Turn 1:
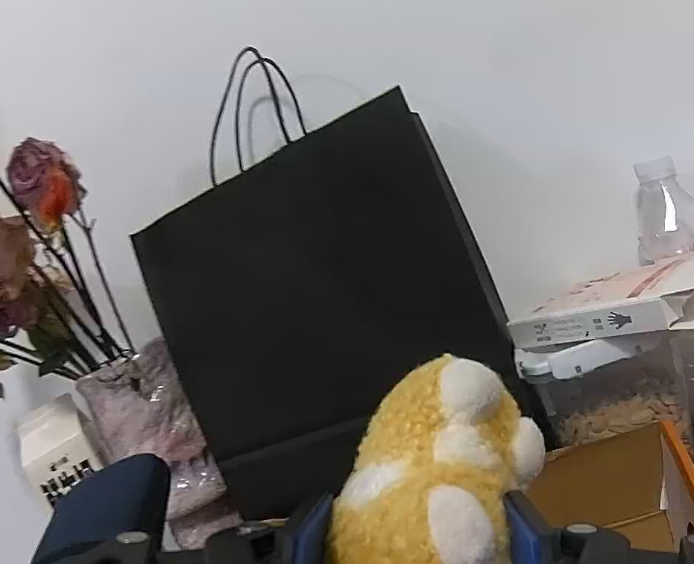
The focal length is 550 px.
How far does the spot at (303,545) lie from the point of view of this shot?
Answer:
Maybe 99 mm.
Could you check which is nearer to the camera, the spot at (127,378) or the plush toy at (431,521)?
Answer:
The plush toy at (431,521) is the nearer one.
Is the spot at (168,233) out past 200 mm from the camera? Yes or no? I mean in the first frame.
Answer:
Yes
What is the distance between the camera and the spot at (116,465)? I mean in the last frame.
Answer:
Around 231 mm.
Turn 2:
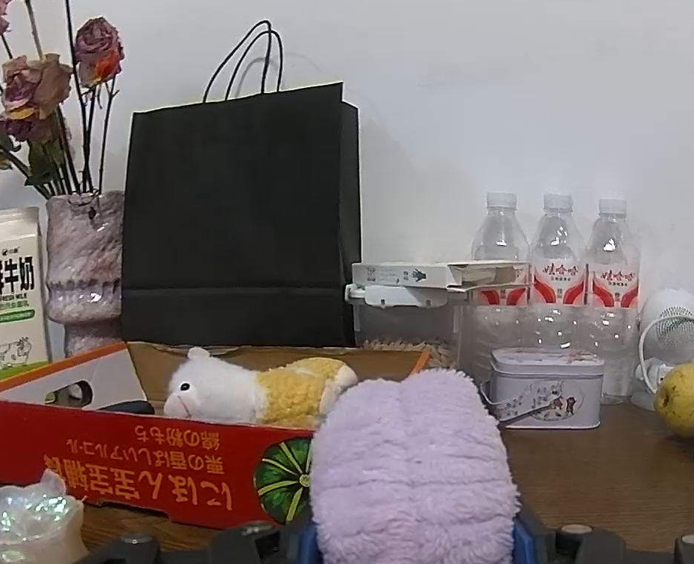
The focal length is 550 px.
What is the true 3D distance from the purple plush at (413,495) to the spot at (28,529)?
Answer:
202 mm
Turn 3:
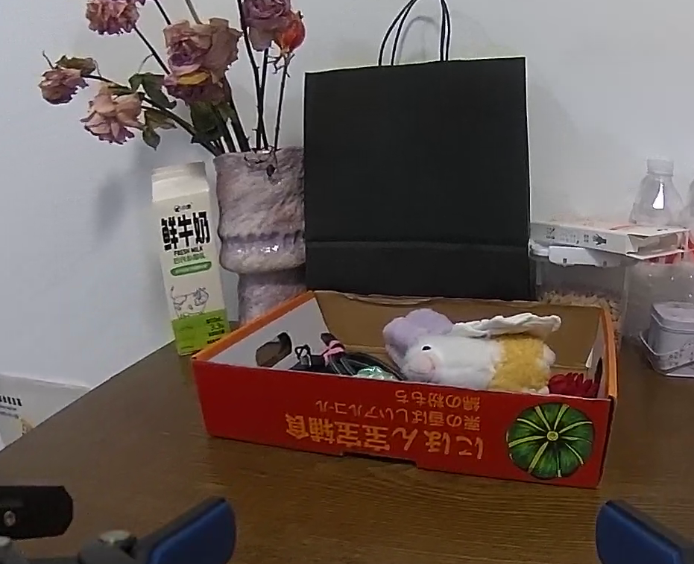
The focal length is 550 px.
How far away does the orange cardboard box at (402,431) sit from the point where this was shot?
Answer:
Approximately 379 mm.
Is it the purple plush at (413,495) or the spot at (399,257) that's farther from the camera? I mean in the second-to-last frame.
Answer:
The spot at (399,257) is further.
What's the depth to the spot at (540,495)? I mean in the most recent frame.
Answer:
It's 335 mm away.
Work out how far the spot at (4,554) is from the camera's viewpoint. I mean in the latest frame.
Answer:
Close to 70 mm.
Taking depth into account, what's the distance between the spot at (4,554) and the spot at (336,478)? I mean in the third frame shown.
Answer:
roughly 330 mm
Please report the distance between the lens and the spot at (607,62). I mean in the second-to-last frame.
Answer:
Approximately 569 mm.
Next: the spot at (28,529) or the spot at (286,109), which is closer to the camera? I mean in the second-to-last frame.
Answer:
Going with the spot at (28,529).
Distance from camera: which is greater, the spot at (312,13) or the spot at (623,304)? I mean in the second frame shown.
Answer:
The spot at (312,13), it's more distant.
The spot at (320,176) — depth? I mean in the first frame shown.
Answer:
Depth: 371 mm.
